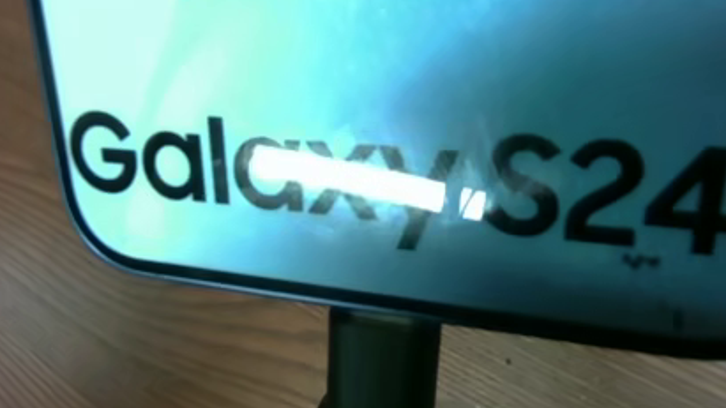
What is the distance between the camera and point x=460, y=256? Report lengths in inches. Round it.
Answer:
2 in from the camera.
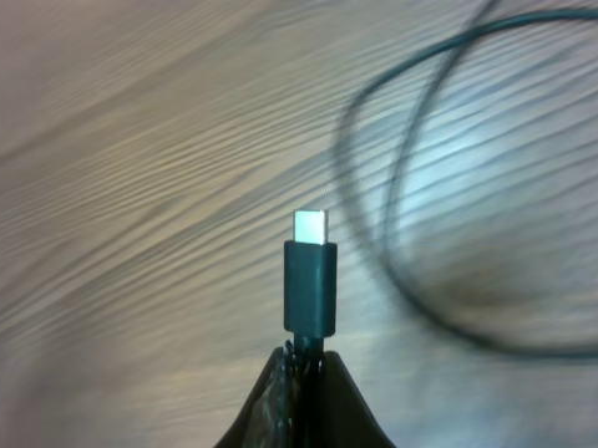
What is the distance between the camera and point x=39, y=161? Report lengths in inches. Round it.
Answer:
13 in from the camera.
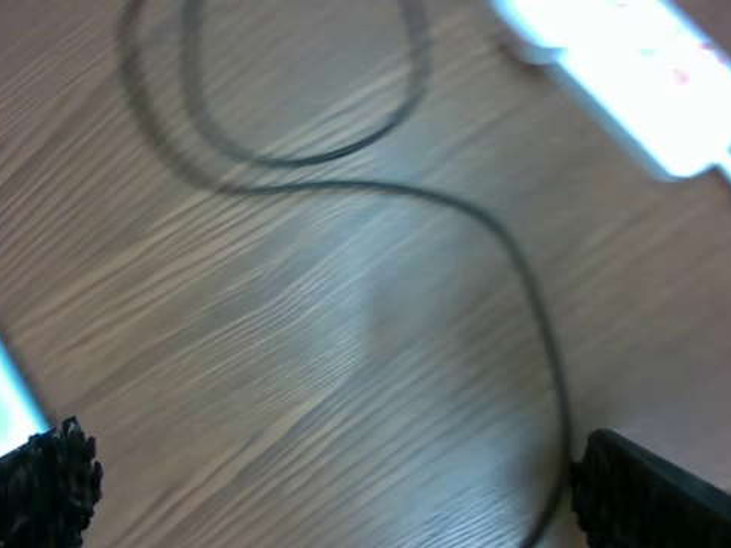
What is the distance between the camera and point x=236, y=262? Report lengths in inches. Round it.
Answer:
13 in from the camera.
